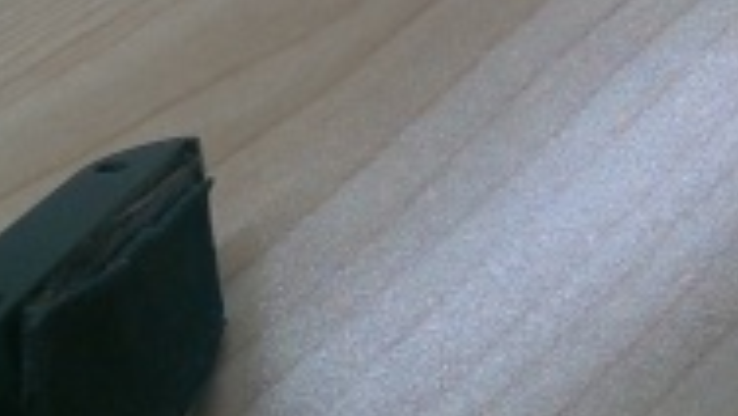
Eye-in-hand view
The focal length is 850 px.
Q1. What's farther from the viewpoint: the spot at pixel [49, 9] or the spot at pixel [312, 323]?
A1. spot at pixel [49, 9]

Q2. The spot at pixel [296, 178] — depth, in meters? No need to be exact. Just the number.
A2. 0.11

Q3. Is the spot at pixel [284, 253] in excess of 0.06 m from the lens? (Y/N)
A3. Y.

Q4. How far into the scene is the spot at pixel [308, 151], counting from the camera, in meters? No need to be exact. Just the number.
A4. 0.11

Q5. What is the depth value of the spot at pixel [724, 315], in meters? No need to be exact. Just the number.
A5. 0.10

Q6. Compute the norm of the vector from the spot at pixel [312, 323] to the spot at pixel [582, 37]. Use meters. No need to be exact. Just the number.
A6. 0.05

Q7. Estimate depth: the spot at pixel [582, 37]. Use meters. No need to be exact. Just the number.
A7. 0.11

